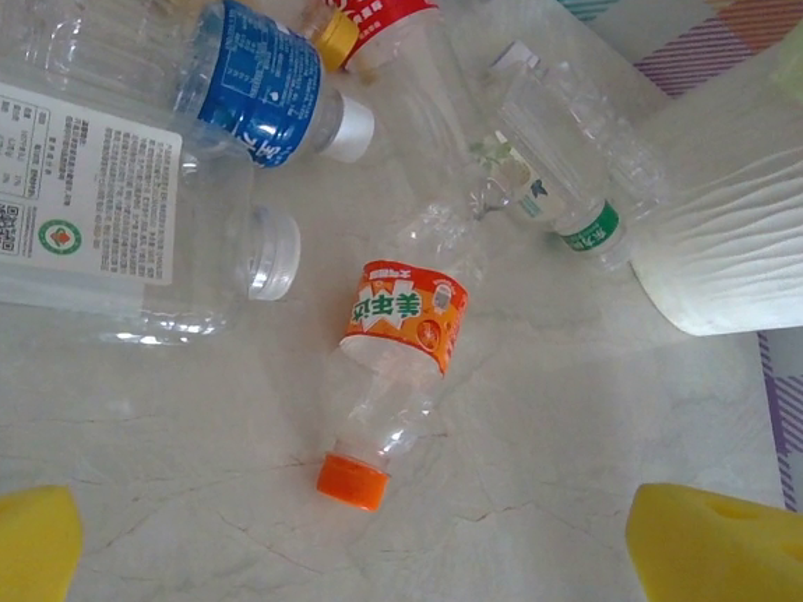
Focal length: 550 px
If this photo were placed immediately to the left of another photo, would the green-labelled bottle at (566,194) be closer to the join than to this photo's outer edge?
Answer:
Yes.
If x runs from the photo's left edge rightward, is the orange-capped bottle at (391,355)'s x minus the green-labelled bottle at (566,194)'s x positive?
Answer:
No.
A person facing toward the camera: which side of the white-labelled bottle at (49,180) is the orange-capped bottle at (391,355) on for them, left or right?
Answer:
Left.
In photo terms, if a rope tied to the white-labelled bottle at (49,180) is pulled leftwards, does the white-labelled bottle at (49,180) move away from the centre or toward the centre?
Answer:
Away from the centre.
